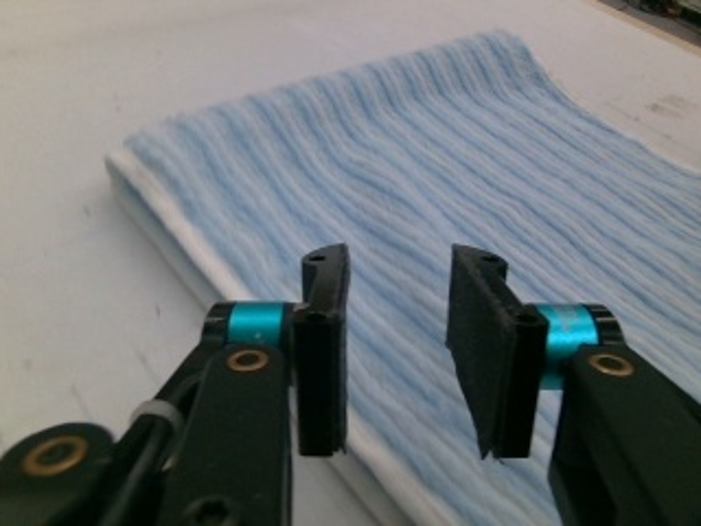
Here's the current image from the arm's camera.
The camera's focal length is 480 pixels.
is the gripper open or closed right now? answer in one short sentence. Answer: the gripper is open, with a gap between its two fingers.
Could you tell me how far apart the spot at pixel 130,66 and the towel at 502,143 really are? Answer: about 0.21 m
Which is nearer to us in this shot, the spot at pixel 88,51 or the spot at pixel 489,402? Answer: the spot at pixel 489,402
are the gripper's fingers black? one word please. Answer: yes
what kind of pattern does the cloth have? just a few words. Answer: blue and white stripes
